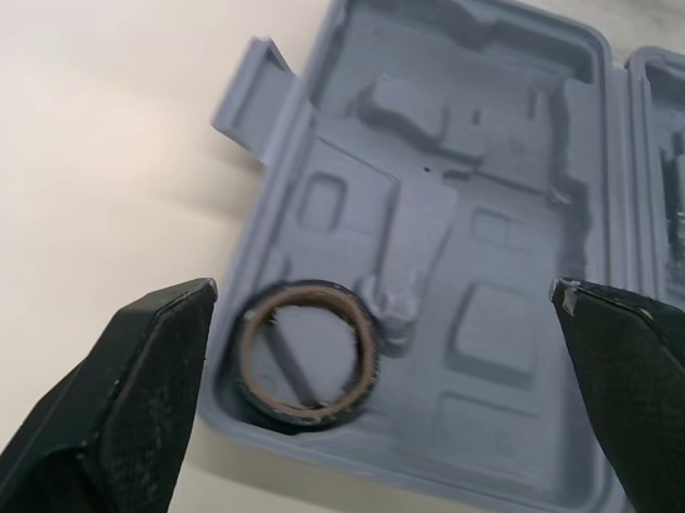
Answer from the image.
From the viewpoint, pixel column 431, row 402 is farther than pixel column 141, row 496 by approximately 8.1 cm.
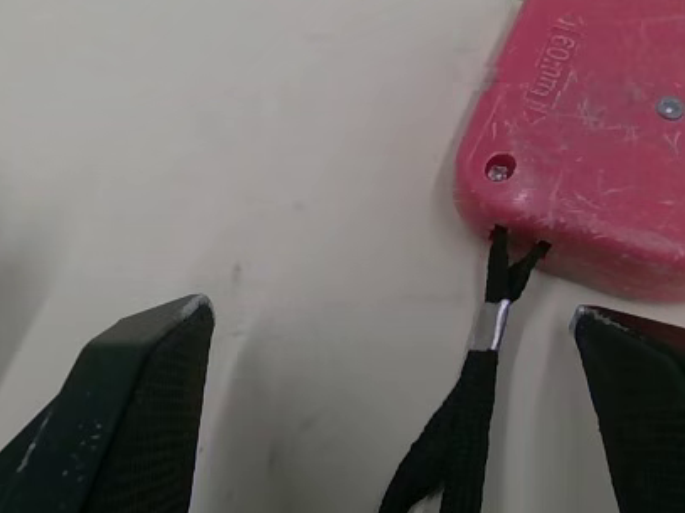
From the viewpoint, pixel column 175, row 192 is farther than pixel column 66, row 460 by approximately 6.7 cm.
